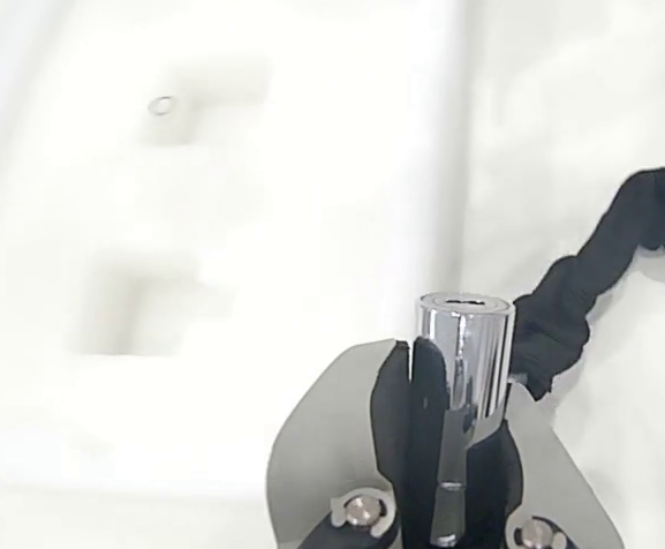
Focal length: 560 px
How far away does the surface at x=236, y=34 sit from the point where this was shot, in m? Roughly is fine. 0.27 meters.
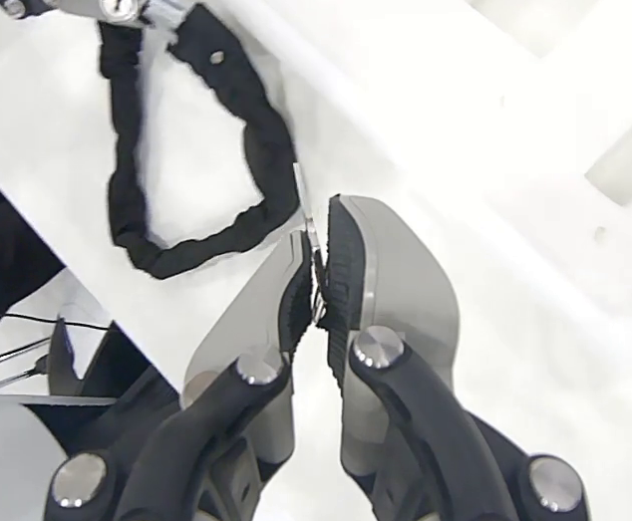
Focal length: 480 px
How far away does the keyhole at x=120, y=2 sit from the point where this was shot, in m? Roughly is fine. 0.22 meters.
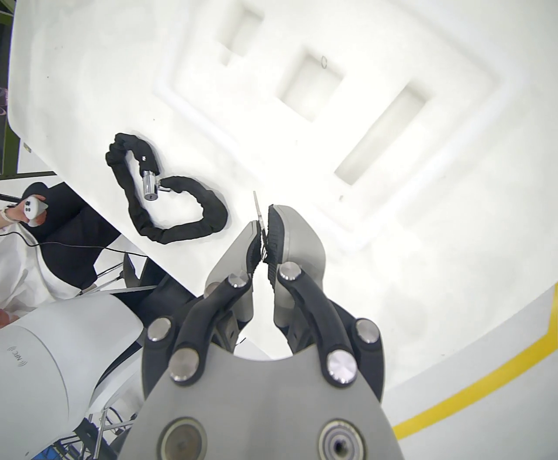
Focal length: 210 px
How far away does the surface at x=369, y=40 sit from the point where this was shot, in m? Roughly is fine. 0.17 meters.
